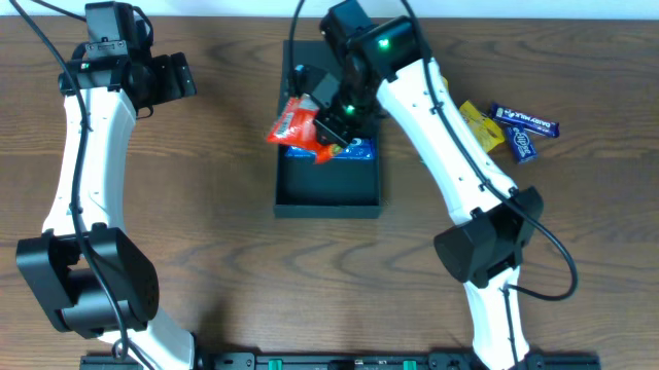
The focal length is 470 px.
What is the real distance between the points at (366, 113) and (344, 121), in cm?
3.7
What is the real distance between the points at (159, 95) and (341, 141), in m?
0.29
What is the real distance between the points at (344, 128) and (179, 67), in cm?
28.6
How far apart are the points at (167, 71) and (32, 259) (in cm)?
38.0
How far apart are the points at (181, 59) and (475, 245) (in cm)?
52.9
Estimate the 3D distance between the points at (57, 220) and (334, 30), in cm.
38.5
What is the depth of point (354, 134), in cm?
67.3
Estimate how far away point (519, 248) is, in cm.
54.5
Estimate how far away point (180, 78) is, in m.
0.74
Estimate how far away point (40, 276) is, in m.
0.43
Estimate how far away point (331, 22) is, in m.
0.60
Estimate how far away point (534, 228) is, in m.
0.52
